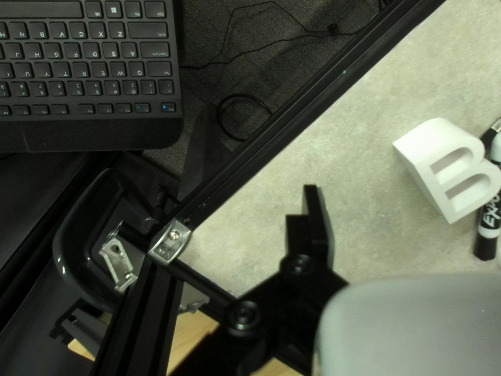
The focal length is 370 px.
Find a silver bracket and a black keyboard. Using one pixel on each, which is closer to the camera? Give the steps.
Silver bracket: at (170, 239), depth ≈ 31.1 cm
Black keyboard: at (40, 60), depth ≈ 39.7 cm
Depths: 31.1 < 39.7
Answer: silver bracket
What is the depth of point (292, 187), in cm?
29.7
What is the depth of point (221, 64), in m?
1.181
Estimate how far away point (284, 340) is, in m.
0.105
